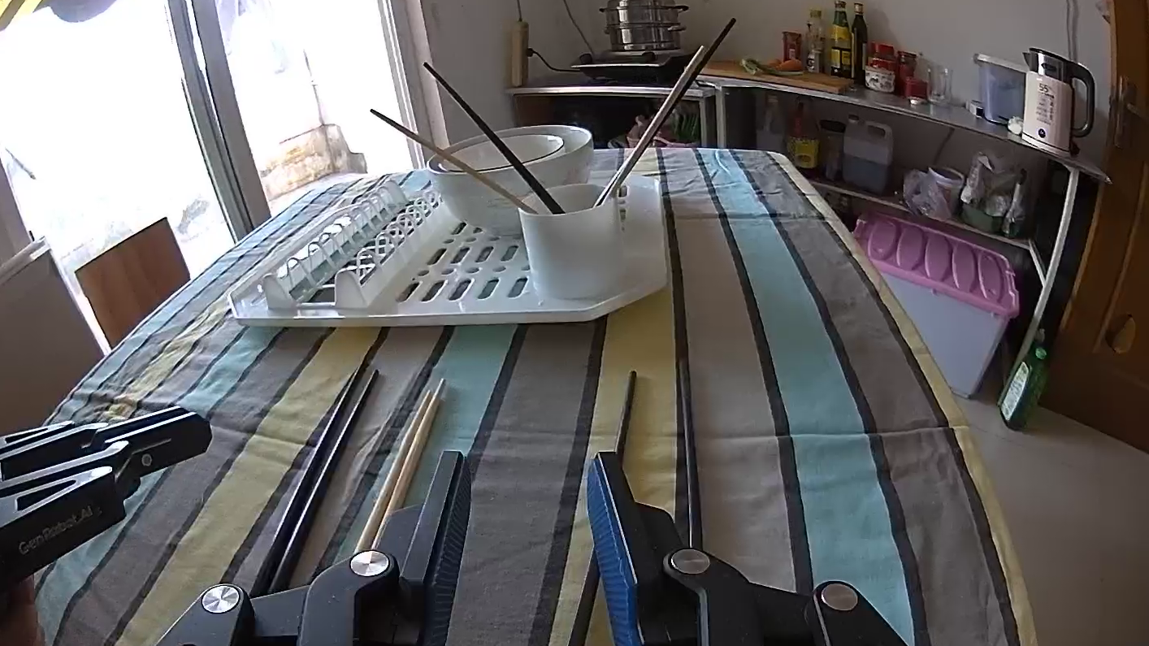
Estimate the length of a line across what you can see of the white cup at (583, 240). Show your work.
Physical size ≈ 6.3 cm
Edge pixels: (526, 250), (620, 234)
Size in pixels = √((620 - 526)² + (250 - 234)²) = 95 px
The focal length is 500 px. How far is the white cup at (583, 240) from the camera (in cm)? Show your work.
Distance = focal length · physical size / size in pixels = 500 · 6.3 / 95 = 33.2 cm
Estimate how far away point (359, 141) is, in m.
2.19
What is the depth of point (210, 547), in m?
0.21
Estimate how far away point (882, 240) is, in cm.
111.5
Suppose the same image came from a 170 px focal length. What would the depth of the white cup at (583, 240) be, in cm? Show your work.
Distance = focal length · physical size / size in pixels = 170 · 6.3 / 95 = 11.3 cm
